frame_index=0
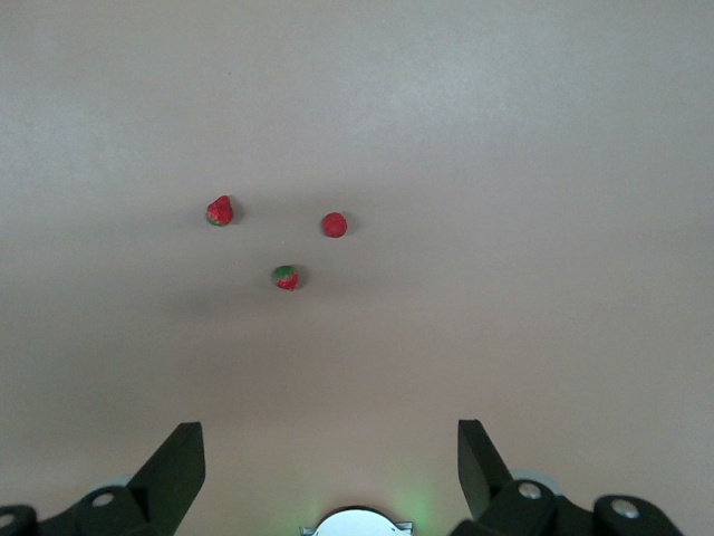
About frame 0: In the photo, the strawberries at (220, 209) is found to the left of the gripper.
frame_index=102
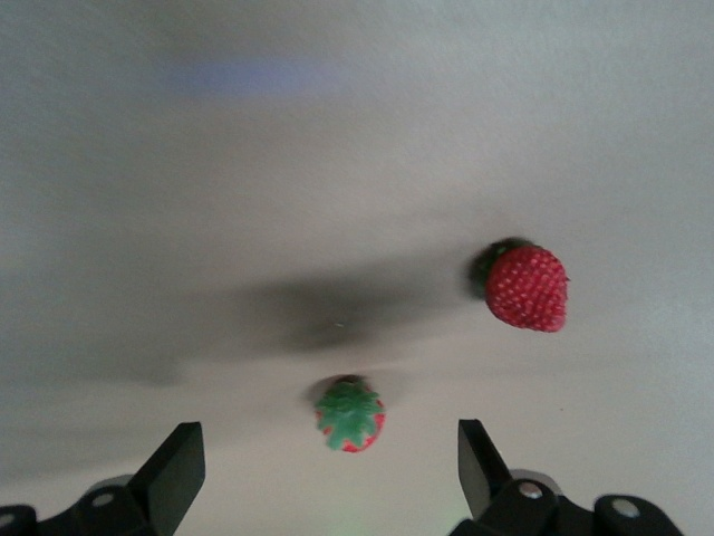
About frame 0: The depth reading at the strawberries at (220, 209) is 54 centimetres.
